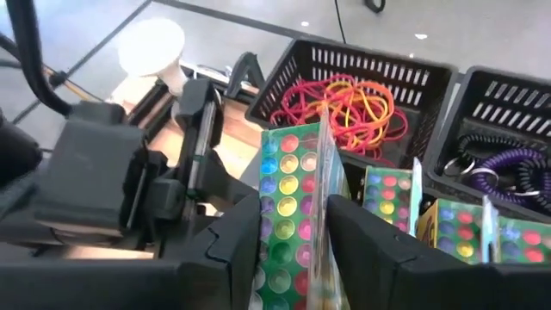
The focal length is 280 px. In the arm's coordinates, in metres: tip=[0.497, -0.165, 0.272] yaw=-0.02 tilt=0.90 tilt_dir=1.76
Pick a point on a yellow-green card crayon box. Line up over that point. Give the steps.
Yellow-green card crayon box: pixel (297, 172)
Spot straight below the gripper: (300, 204)
Gap right in the picture: about 0.002 m
Gap up in the picture: about 0.007 m
Picture right, in the arm's axes = (cos(yaw), sin(yaw)) = (cos(-0.02), sin(-0.02)) = (1.000, -0.020)
Picture up, in the arm's axes = (-sin(yaw), cos(yaw)) = (0.020, 1.000)
Move = gap right * picture right + gap up * picture up = 0.002 * (1.000, -0.020) + 0.007 * (0.020, 1.000) = (0.002, 0.007) m
New position = tip + move = (0.497, -0.165) + (0.002, 0.007) = (0.499, -0.158) m
Length of the move = sqrt(0.002^2 + 0.007^2) = 0.007 m
Lined up before the move (within 0.02 m)? 0.007 < 0.02, so yes
